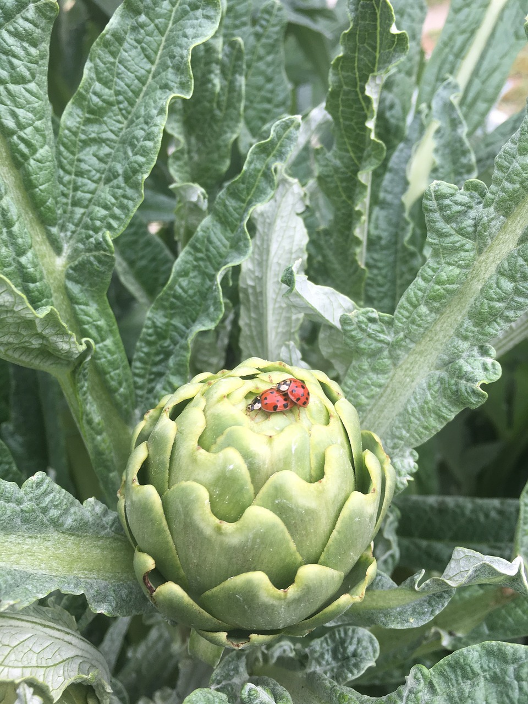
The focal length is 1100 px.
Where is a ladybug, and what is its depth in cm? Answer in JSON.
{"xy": [271, 401], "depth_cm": 19.3}
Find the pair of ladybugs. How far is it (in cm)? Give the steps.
Pixel: (281, 396)
Edges: (247, 407), (308, 390)
Span in pixels = √((308 − 247)² + (407 − 390)²) = 63 px
Physical span ≈ 1.1 cm
Depth = focal length × physical span ÷ span in pixels = 1100 × 1.1 ÷ 63 = 19.2 cm
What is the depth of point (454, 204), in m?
0.219
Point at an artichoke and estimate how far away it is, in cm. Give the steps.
Pixel: (254, 505)
Edges: (220, 651), (279, 362)
Span in pixels = √((279 − 220)² + (651 − 362)²) = 295 px
Physical span ≈ 5.1 cm
Depth = focal length × physical span ÷ span in pixels = 1100 × 5.1 ÷ 295 = 19.0 cm
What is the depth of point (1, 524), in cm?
19.5
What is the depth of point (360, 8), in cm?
22.5
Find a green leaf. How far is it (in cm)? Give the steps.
Pixel: (204, 271)
Edges: (138, 407), (289, 117)
Span in pixels = √((289 − 138)² + (407 − 117)²) = 327 px
Physical span ≈ 7.0 cm
Depth = focal length × physical span ÷ span in pixels = 1100 × 7.0 ÷ 327 = 23.5 cm
